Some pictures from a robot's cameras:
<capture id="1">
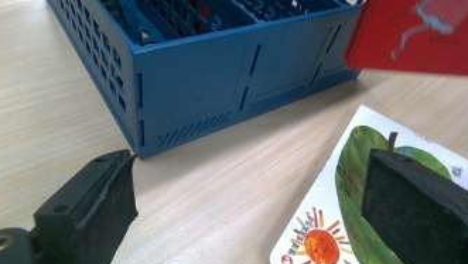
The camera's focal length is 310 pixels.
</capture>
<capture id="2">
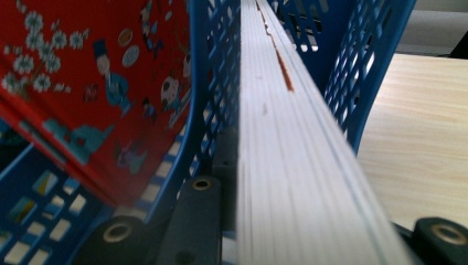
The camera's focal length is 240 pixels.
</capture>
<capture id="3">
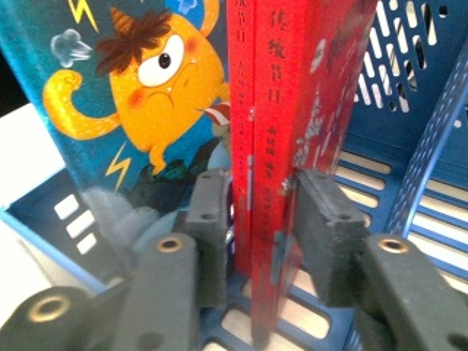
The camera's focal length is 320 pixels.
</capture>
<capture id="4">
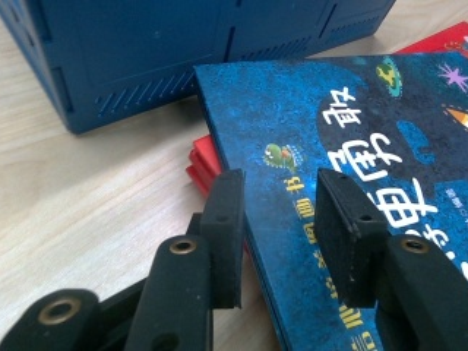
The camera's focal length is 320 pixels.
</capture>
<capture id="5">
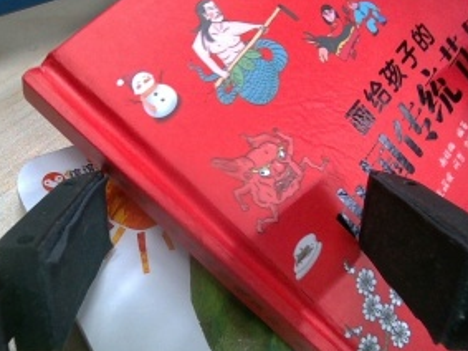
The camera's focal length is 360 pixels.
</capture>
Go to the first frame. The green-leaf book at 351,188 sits 8.6 inches from the camera.
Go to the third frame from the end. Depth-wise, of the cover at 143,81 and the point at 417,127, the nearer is the cover at 143,81.
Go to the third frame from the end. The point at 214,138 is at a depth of 9.0 inches.
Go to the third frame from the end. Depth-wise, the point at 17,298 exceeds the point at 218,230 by 5.2 inches.
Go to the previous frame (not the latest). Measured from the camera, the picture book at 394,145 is 5.1 inches away.
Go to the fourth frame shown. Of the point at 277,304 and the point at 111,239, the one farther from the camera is the point at 111,239.
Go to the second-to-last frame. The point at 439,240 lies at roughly 4.0 inches from the camera.
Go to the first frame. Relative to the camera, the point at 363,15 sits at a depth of 7.6 inches.
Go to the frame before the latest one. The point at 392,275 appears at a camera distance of 2.3 inches.
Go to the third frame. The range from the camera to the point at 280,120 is 3.4 inches.
